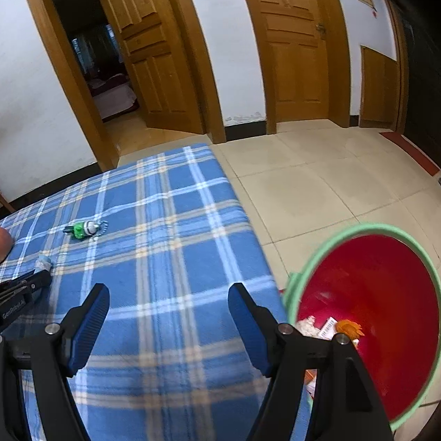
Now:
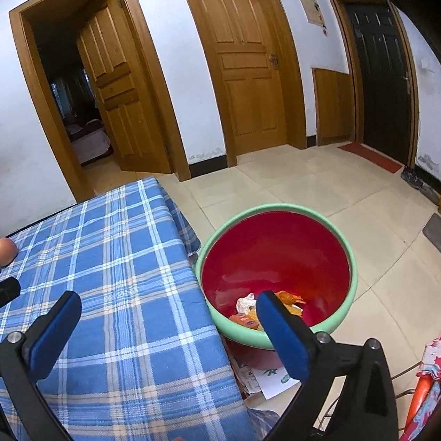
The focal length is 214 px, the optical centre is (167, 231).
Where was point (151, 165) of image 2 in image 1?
[181, 123]
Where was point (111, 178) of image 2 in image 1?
[135, 135]
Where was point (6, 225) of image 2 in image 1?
[19, 184]
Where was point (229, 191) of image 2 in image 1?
[269, 162]
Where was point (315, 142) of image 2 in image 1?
[357, 122]
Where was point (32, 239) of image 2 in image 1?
[32, 225]
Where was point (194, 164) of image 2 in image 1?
[230, 126]
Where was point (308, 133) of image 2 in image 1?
[351, 112]
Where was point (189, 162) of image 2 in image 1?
[225, 124]
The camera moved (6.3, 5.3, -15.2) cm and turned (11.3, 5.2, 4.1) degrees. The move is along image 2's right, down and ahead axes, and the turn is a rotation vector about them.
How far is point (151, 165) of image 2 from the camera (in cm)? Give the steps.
In image 1: (181, 123)
Lens distortion: too large to triangulate
Estimated depth ≈ 207.5 cm
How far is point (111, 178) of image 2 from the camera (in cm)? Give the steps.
In image 1: (135, 135)
Lens distortion: too large to triangulate
Estimated depth ≈ 237.5 cm
